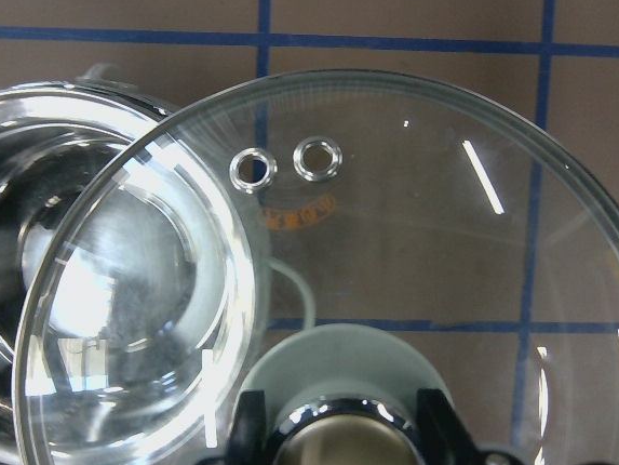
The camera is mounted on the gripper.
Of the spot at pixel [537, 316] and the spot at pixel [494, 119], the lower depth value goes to the spot at pixel [494, 119].
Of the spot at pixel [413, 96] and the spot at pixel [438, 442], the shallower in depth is the spot at pixel [438, 442].
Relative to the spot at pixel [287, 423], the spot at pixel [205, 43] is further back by 26.9 centimeters.
